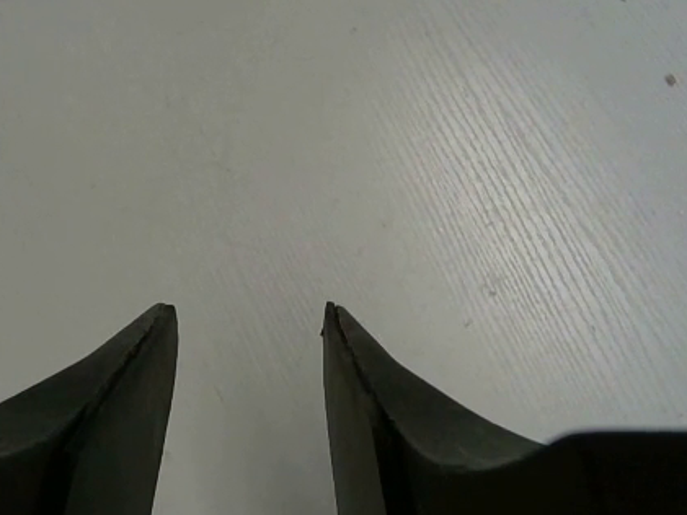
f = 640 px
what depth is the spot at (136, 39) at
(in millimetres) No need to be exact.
439

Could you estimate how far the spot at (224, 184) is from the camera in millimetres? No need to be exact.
417

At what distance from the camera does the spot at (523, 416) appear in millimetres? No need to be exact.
375

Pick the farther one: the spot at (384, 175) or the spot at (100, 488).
spot at (384, 175)

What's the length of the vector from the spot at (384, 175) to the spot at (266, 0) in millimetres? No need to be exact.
147

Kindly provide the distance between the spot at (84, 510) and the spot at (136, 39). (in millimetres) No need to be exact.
423

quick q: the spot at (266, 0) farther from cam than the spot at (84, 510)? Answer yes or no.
Yes

